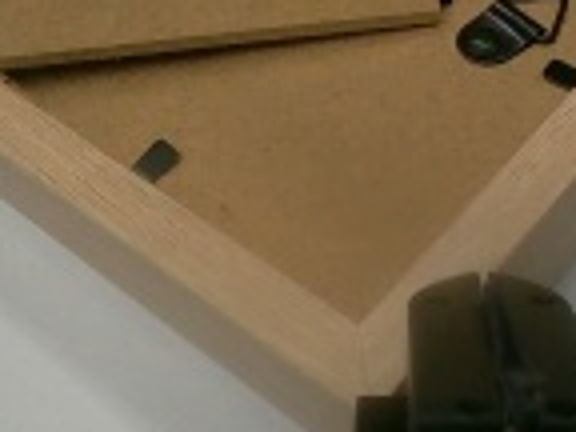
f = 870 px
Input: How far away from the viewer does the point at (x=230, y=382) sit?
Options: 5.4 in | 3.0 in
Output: 5.4 in
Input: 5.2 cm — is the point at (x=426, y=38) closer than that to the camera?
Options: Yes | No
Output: No
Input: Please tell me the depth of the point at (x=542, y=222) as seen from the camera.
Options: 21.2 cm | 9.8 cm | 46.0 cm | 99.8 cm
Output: 9.8 cm
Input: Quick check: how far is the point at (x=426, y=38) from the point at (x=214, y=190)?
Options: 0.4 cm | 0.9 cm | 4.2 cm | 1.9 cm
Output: 4.2 cm
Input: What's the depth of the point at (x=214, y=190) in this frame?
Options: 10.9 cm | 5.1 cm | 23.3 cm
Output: 10.9 cm
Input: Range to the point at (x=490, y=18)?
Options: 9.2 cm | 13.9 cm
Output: 13.9 cm
